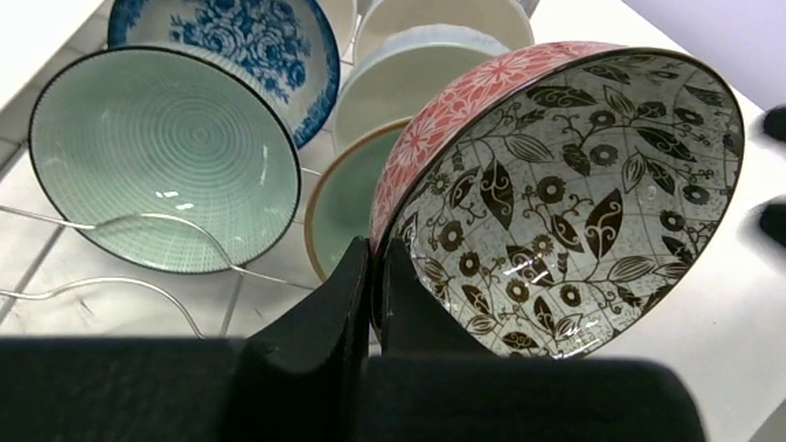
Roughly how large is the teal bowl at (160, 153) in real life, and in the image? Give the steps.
True size ~ 11.2 cm
Edge pixels: (30, 125), (299, 193)
Size in pixels = sqrt((299 - 30)**2 + (193 - 125)**2) = 277 px
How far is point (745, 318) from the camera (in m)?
0.43
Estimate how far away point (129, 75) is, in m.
0.21
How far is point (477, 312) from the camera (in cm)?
18.6
